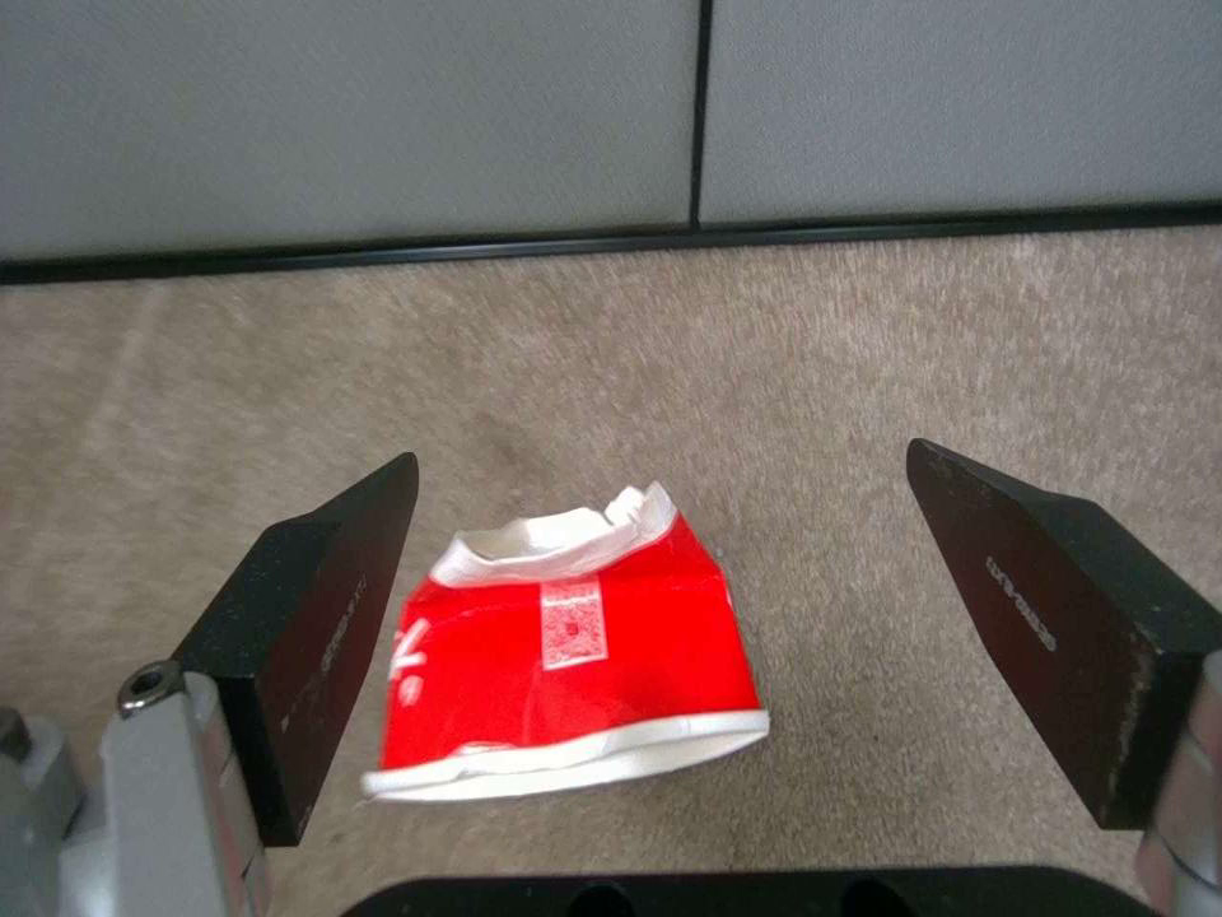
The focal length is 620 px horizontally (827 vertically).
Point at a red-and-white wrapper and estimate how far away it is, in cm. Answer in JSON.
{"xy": [570, 653], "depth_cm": 27.3}
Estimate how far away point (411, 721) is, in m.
0.262
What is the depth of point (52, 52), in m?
0.342
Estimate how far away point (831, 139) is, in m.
0.394
